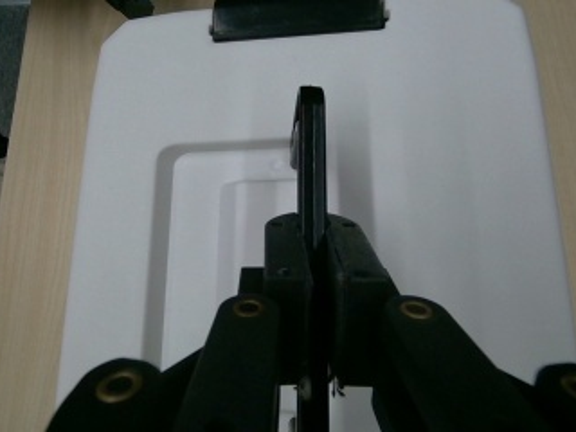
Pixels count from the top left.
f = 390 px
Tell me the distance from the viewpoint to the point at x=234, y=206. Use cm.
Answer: 15.4 centimeters
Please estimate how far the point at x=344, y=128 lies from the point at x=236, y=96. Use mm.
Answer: 46 millimeters
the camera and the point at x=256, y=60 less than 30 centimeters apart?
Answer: Yes
